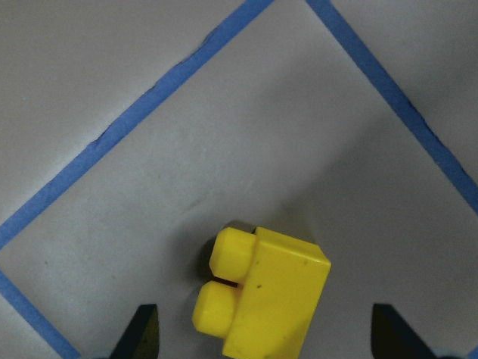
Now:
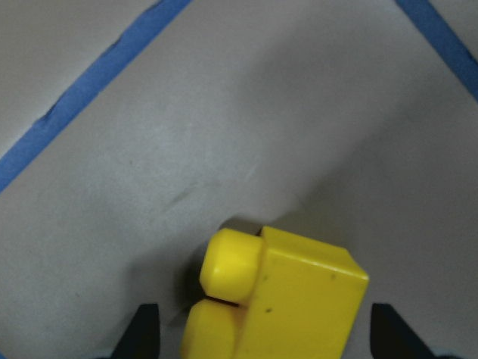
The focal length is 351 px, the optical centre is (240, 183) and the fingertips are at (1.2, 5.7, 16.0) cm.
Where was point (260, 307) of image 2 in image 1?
[253, 284]
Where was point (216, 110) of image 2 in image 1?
[224, 139]
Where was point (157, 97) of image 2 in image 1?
[181, 128]
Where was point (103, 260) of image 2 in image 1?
[134, 250]
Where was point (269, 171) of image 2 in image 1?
[262, 185]
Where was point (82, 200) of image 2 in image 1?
[121, 204]
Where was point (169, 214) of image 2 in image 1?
[186, 216]
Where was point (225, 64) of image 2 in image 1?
[232, 105]
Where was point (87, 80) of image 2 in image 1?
[129, 115]
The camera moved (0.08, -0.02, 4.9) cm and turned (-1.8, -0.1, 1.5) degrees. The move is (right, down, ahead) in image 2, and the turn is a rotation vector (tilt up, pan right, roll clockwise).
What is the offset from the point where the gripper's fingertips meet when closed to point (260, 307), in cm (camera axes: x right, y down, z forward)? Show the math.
Match in image 1: (253, 284)
Lens distortion: small
With the camera's turn undone = (253, 284) rotated by (1.8, 0.1, -1.5) degrees = (256, 272)
Shift in y = 272 - 307 = -35 px
Pixels from centre = 272 - 183 = 89 px
Depth = (focal length * move down - pixels from centre * move ahead) / shift = (351 * (-0.02) - 89 * 4.9) / (-35) = (-7.02 - 436.1) / (-35) = -443.12 / (-35) = 12.7 cm
Right of the camera = (x - centre x) * depth / focal length = (260 - 240) * 12.7 / 351 = 0.7 cm
Down from the camera = (y - centre y) * depth / focal length = (307 - 183) * 12.7 / 351 = 4.5 cm
From the fingertips = (right, down, depth) - fingertips = (0.7, 4.5, 12.7) - (1.2, 5.7, 16.0) = (-0.5, -1.2, -3.3) cm
Between the fingers? maybe
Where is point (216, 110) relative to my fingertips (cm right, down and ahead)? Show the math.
Match in image 1: (224, 139)
Lens distortion: small
With the camera's turn undone = (224, 139) rotated by (1.8, 0.1, -1.5) degrees = (223, 128)
Shift in y = 128 - 110 = 18 px
Pixels from centre = 128 - 183 = -55 px
Depth = (focal length * move down - pixels from centre * move ahead) / shift = (351 * (-0.02) - (-55) * 4.9) / 18 = (-7.02 - (-269.5)) / 18 = 262.48 / 18 = 14.6 cm
Right of the camera = (x - centre x) * depth / focal length = (216 - 240) * 14.6 / 351 = -1.0 cm
Down from the camera = (y - centre y) * depth / focal length = (110 - 183) * 14.6 / 351 = -3.0 cm
From the fingertips = (right, down, depth) - fingertips = (-1.0, -3.0, 14.6) - (1.2, 5.7, 16.0) = (-2.2, -8.7, -1.4) cm
Between the fingers? no
